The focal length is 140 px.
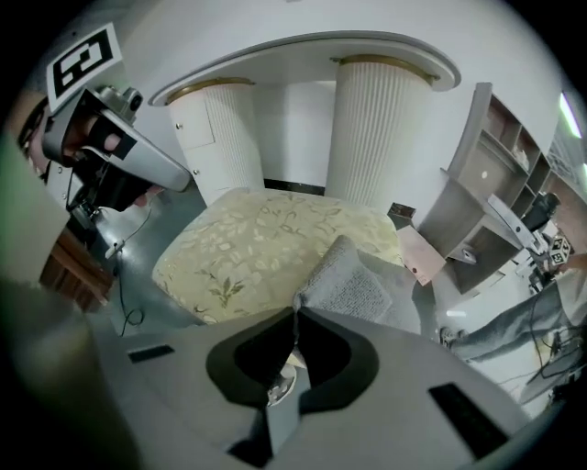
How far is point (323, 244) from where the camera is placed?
0.161m

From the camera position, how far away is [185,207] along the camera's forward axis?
1042 millimetres

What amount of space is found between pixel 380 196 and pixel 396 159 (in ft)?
0.445

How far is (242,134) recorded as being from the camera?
21.17 inches

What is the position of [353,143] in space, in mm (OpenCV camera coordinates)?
(173, -276, 347)

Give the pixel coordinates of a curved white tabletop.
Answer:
(302, 51)

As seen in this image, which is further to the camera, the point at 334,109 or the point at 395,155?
the point at 334,109

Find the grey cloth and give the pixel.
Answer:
[350,274]

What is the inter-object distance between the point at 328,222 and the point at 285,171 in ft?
3.152

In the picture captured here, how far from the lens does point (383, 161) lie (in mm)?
333

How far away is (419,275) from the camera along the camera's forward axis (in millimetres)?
552

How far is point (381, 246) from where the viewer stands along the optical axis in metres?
0.160

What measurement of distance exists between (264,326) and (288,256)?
8.6 centimetres

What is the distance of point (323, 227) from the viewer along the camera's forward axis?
0.181 meters

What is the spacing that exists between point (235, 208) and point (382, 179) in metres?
0.426

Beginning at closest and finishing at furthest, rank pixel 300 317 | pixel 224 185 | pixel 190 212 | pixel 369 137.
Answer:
pixel 300 317 → pixel 369 137 → pixel 224 185 → pixel 190 212

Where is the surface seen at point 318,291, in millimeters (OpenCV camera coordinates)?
(21, 48, 117)

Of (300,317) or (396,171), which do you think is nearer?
(300,317)

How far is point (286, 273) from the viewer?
0.145m
